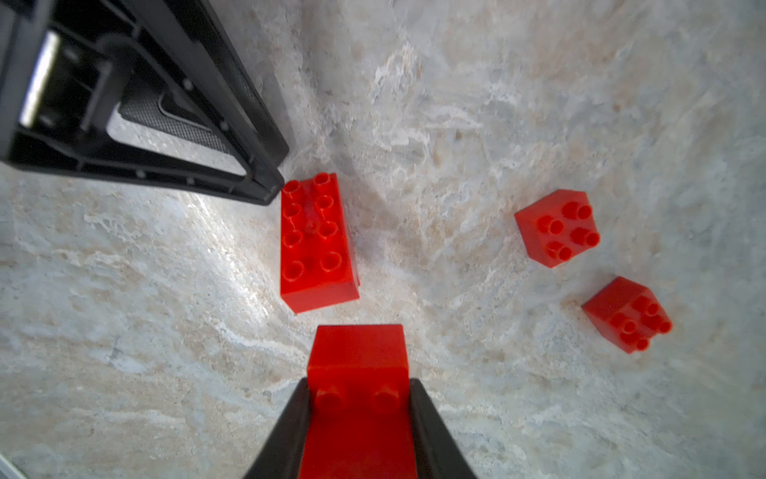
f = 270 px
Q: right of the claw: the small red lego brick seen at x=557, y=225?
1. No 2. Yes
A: 2. Yes
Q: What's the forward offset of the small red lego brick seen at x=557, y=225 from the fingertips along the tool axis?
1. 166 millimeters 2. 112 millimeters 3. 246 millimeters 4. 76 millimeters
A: 4. 76 millimeters
